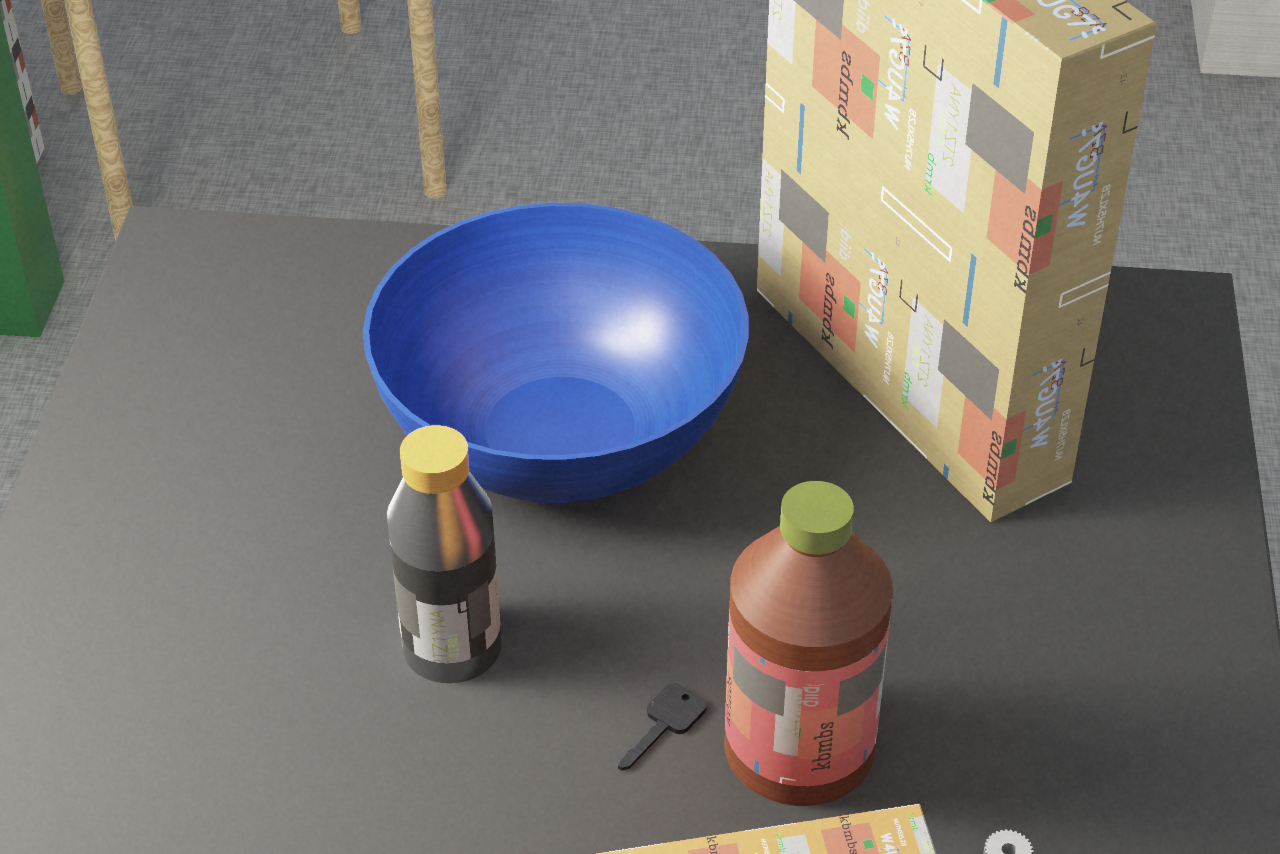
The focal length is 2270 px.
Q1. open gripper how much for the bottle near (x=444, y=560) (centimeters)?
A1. 4.6

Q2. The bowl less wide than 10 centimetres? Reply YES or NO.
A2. NO

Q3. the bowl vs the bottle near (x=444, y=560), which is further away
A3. bowl

